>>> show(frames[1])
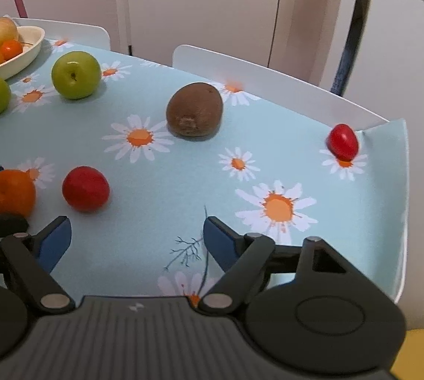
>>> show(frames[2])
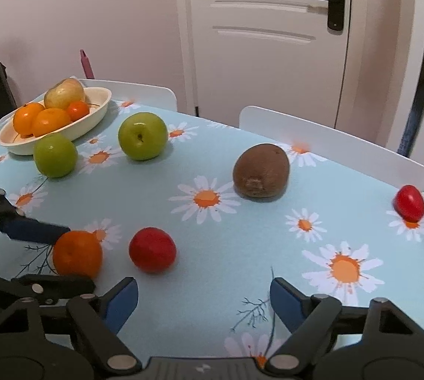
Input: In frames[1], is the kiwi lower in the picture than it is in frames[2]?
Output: No
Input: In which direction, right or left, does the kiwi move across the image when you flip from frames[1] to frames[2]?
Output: Right
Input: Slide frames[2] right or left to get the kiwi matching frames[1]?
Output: Left
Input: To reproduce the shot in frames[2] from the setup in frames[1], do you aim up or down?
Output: Up
